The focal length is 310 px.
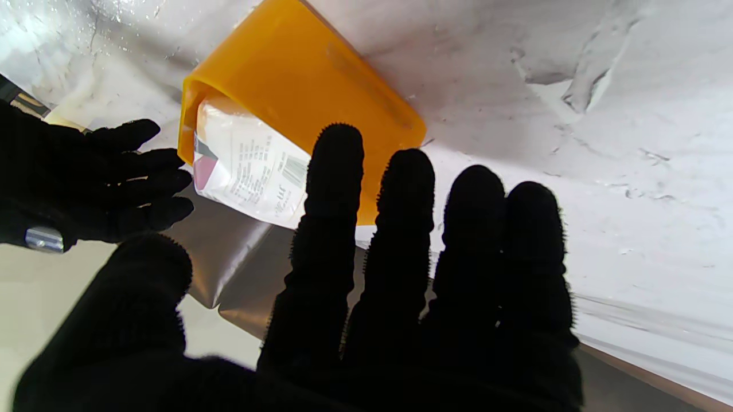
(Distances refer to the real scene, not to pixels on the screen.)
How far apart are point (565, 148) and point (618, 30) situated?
0.194ft

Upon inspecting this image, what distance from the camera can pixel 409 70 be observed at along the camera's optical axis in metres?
0.153

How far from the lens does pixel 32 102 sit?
2.412ft

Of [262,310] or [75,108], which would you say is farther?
[75,108]

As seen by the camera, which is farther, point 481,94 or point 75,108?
point 75,108

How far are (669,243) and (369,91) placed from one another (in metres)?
0.184

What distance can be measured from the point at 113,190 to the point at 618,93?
0.998 ft

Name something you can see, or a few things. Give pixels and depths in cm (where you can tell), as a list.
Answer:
- box (303, 90): 14.1 cm
- pack (246, 165)

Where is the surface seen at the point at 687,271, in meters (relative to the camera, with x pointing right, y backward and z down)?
(0.191, -0.184, 0.039)

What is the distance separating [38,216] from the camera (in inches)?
7.47

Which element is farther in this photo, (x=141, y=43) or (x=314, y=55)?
(x=141, y=43)

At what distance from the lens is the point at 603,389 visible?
374 mm

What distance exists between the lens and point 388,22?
0.448ft

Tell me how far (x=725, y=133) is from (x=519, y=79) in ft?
0.242

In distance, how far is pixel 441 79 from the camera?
0.489ft

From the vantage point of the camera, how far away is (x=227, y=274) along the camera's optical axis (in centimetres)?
48.6

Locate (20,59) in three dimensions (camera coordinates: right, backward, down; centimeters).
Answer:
(-52.3, -45.8, -22.1)

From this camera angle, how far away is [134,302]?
8.0 cm
